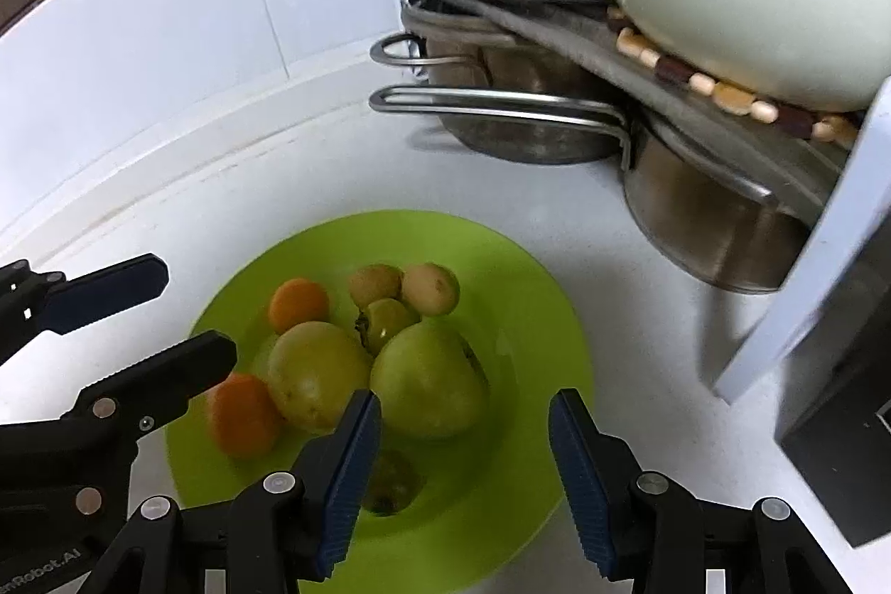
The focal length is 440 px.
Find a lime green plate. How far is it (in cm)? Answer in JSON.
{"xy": [492, 489], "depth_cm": 16.4}
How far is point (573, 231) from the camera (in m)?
0.270
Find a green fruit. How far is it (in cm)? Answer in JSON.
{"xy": [428, 384], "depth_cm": 16.3}
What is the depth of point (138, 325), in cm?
25.5
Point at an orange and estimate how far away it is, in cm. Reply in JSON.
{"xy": [298, 300], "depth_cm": 21.4}
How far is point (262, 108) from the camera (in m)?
0.371
